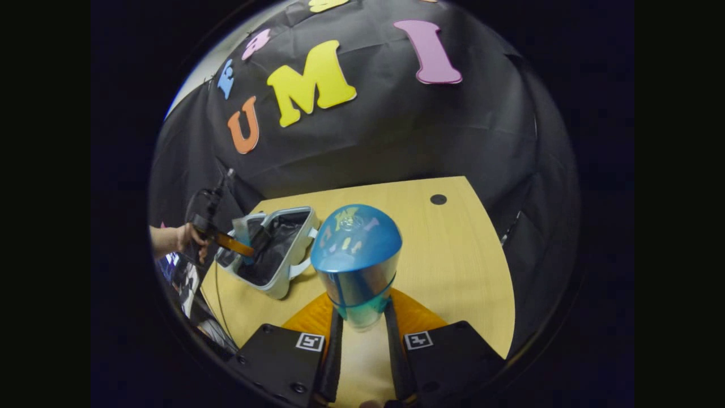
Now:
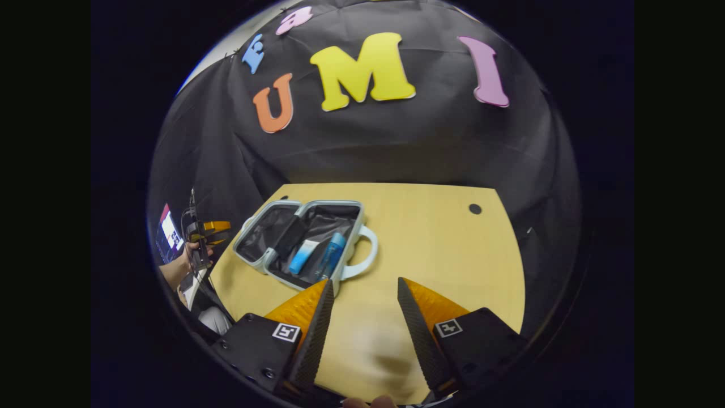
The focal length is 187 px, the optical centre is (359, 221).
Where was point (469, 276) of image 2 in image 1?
[428, 271]
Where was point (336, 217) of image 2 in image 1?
[296, 224]
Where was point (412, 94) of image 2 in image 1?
[354, 95]
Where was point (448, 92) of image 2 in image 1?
[388, 84]
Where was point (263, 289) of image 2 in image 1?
[241, 297]
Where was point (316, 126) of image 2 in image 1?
[278, 142]
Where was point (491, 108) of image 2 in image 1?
[441, 88]
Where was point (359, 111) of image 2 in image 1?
[311, 122]
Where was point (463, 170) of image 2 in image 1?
[424, 162]
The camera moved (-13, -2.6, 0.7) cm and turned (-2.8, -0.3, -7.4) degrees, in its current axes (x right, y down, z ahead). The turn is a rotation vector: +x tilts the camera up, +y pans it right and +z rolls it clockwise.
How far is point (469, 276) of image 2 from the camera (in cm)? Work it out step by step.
In image 1: (428, 271)
Lens distortion: too large to triangulate
Depth: about 38.3 cm
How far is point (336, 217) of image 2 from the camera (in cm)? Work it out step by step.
In image 1: (296, 224)
Lens distortion: small
Corrected for the turn = (296, 224) rotated by (2.8, 0.3, 7.4) degrees = (298, 207)
Shift in x = 298 - 336 = -38 px
Pixels from centre = 298 - 359 = -61 px
Depth = (focal length * move right - pixels from centre * move ahead) / shift = (187 * (-13) - (-61) * 0.7) / (-38) = (-2431 - (-42.7)) / (-38) = -2388.3 / (-38) = 62.9 cm
